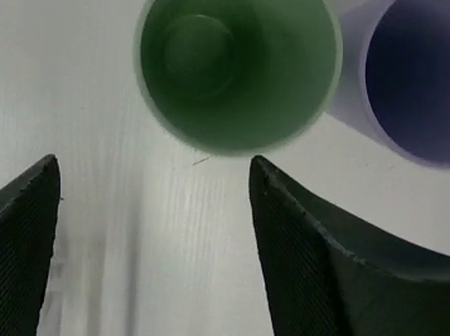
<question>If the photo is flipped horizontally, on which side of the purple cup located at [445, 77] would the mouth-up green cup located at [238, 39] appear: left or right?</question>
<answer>right</answer>
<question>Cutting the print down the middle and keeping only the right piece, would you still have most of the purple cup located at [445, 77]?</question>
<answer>yes</answer>
